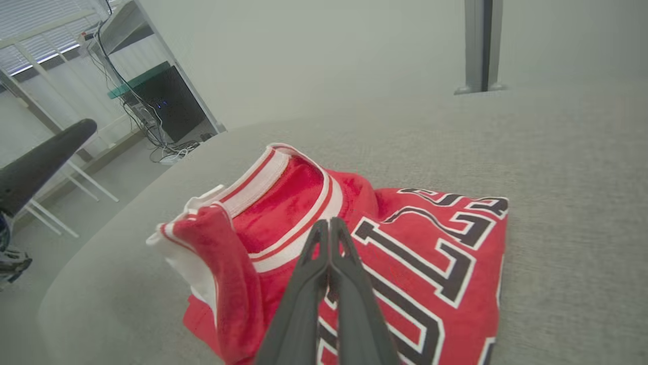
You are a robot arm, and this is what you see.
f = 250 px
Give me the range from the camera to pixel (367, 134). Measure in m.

I'd say 0.309m.

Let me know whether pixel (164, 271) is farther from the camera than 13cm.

Yes

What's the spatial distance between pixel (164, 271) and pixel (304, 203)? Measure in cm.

19.1cm or so.

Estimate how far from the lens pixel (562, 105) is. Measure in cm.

I'd say 22.4cm.

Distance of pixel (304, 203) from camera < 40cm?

Yes

